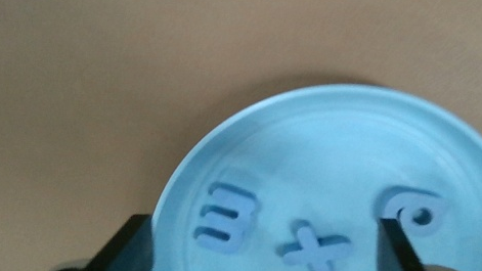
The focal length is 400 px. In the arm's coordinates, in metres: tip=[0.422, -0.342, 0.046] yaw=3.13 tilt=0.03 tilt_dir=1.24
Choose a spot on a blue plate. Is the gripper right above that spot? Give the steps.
Blue plate: at (265, 216)
Where the gripper would land: (272, 192)
Error right in the picture ≈ -0.005 m
Error up in the picture ≈ -0.014 m
Picture right, in the arm's axes = (cos(yaw), sin(yaw)) = (cos(3.13), sin(3.13)) = (-1.000, 0.012)
Picture up, in the arm's axes = (-sin(yaw), cos(yaw)) = (-0.012, -1.000)
Move = error right × picture right + error up × picture up = -0.005 × (-1.000, 0.012) + (-0.014) × (-0.012, -1.000) = (0.005, 0.014) m
Goal = tip + move = (0.422, -0.342) + (0.005, 0.014) = (0.427, -0.328) m
Length of the move = √(0.005² + 0.014²) = 0.015 m
Lined up (within 0.02 m)? 0.015 < 0.02, so yes
